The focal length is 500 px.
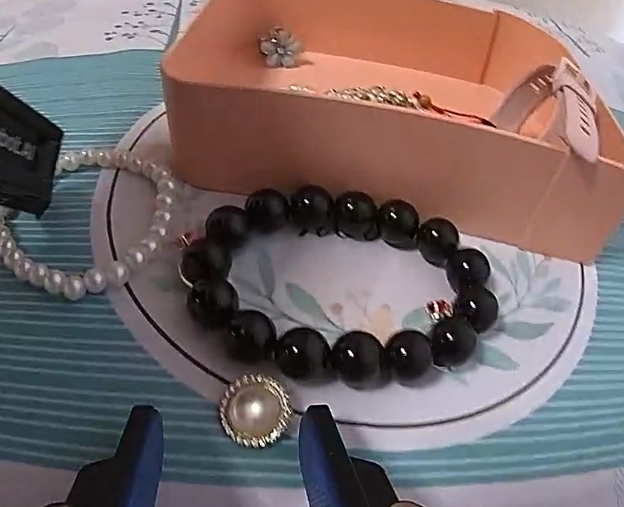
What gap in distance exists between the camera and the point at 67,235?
0.550 feet

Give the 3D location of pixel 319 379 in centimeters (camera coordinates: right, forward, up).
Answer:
(0.3, 14.2, -3.6)

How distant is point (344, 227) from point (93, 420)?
4.10 inches

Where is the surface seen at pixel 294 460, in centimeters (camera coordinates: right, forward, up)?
(-0.3, 12.5, -5.5)

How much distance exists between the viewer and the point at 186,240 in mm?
171

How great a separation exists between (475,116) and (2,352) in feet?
0.778

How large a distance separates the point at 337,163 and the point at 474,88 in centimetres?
14.0

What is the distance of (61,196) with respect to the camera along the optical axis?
0.181 meters

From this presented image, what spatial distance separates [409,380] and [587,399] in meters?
0.070

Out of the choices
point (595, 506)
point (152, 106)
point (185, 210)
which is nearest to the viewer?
point (595, 506)

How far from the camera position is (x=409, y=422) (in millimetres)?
136

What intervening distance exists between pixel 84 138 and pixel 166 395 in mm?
136

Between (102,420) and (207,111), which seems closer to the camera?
(102,420)

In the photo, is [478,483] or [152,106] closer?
[478,483]

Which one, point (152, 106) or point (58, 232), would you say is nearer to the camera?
point (58, 232)

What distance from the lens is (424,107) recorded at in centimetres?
23.9

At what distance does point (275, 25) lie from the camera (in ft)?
0.821

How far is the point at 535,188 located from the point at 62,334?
0.166 m

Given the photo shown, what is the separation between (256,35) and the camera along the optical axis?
0.816 ft

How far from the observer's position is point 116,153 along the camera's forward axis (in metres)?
0.196

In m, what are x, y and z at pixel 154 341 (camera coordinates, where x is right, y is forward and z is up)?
(-0.047, 0.143, -0.027)

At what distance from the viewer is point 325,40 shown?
256 mm

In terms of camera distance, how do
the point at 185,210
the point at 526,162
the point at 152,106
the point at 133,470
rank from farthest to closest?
the point at 152,106, the point at 185,210, the point at 526,162, the point at 133,470
